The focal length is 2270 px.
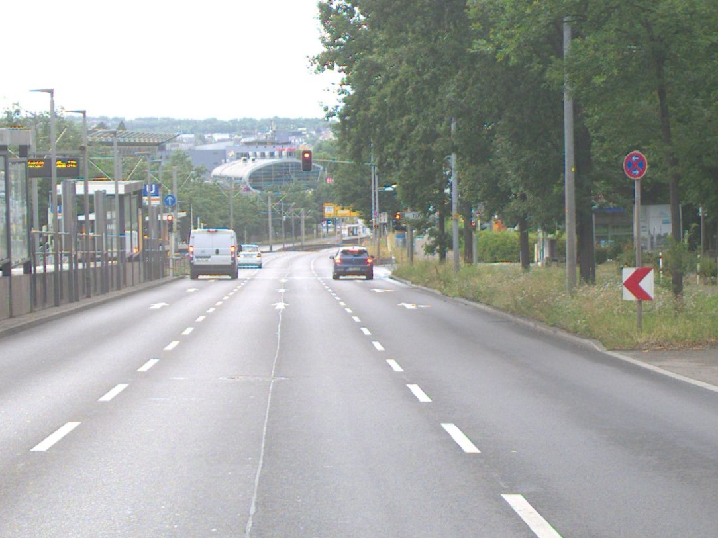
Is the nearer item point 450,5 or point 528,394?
point 528,394

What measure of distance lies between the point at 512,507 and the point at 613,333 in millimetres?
22033

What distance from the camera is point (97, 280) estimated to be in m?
58.3

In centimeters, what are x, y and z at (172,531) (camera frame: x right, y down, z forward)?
(-104, 145, 1261)

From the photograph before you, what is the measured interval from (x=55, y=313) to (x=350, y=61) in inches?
1389

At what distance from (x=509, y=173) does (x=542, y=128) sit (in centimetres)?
1099

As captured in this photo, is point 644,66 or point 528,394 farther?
point 644,66

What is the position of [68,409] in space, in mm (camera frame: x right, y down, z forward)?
(-2796, 1353, 21808)

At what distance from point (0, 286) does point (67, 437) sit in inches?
880

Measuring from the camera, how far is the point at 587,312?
1569 inches

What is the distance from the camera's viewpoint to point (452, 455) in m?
17.2

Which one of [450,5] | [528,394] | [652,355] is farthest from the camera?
[450,5]

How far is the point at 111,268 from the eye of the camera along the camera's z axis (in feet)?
210

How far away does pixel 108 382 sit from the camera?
86.0ft

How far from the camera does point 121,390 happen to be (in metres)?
25.0

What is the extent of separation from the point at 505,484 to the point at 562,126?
33.1 metres

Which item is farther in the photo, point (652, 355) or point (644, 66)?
point (644, 66)

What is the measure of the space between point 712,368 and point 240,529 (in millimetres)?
17242

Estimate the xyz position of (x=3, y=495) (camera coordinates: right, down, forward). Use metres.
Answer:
(-2.25, 1.42, 14.33)

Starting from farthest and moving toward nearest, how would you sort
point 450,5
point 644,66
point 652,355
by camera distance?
point 450,5, point 644,66, point 652,355

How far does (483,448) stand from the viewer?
1792 centimetres

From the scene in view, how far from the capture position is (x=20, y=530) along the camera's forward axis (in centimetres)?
1248

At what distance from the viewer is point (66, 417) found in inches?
822
